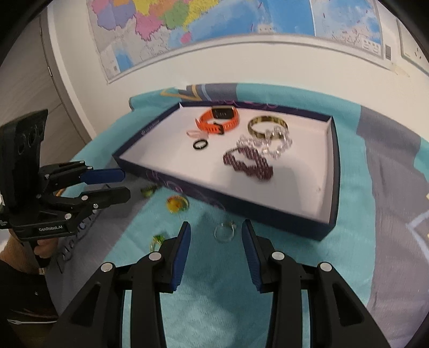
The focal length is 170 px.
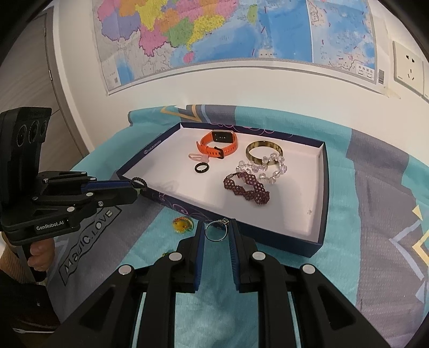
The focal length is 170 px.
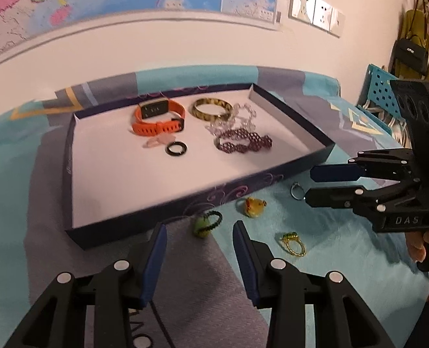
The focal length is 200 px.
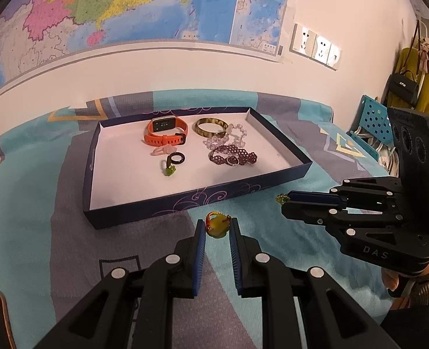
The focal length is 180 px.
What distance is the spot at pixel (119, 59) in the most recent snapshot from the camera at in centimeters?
Somewhere near 25.9 cm.

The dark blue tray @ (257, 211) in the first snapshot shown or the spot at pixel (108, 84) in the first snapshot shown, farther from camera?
It would be the spot at pixel (108, 84) in the first snapshot shown.

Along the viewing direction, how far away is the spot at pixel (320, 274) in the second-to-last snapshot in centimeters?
13.7 cm or so.

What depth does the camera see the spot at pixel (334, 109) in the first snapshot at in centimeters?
Roughly 21.3 cm.

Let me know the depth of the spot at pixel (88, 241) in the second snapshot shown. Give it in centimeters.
18.0 cm or so.

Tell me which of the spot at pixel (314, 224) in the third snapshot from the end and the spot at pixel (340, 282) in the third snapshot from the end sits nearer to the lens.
The spot at pixel (340, 282) in the third snapshot from the end is nearer.

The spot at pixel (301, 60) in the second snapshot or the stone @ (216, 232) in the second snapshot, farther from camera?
the spot at pixel (301, 60) in the second snapshot

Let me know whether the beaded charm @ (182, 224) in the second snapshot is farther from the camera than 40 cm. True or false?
False

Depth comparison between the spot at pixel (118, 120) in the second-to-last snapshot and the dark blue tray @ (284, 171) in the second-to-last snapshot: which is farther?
the spot at pixel (118, 120) in the second-to-last snapshot

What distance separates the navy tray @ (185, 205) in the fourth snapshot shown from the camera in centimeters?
I'd say 18.2 cm.

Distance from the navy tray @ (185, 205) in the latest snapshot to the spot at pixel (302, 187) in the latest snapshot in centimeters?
Roughly 17.3 cm in a straight line.

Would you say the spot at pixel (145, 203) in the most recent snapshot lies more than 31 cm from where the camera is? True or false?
False

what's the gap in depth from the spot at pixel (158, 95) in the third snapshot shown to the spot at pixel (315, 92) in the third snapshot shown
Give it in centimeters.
The gap is 24.0 cm.

